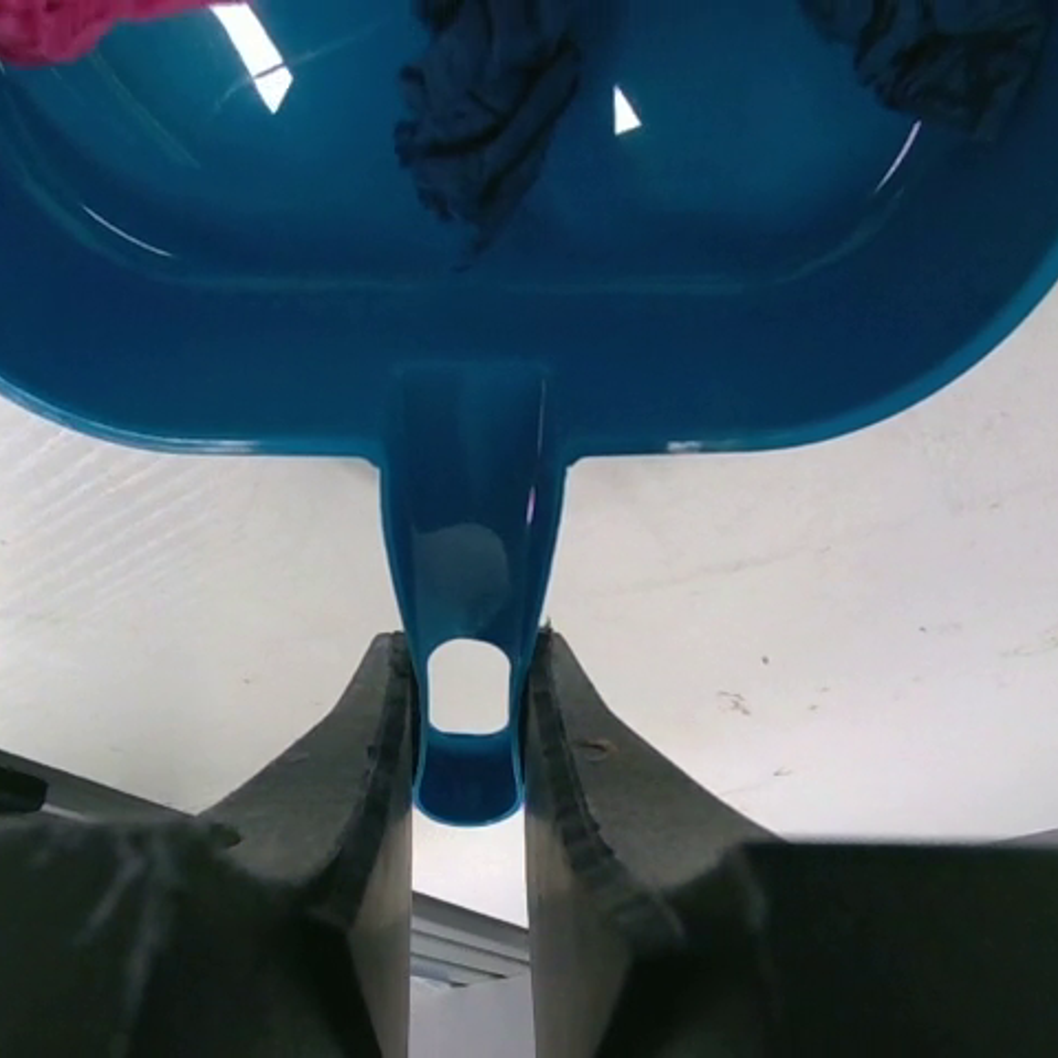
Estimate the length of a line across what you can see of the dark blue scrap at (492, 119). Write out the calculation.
Real size ≈ 1.6 cm
Opposite edges: (406, 109), (553, 127)
Size in the image = √((553 - 406)² + (127 - 109)²) = 148 px
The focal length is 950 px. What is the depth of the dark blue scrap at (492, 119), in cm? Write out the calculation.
Distance from the camera = focal length · real size / size in the image = 950 · 1.6 / 148 = 10.3 cm
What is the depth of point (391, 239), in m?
0.111
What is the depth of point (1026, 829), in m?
0.370
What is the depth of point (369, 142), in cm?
10.6
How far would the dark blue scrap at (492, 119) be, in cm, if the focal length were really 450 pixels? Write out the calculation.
Distance from the camera = focal length · real size / size in the image = 450 · 1.6 / 148 = 4.9 cm
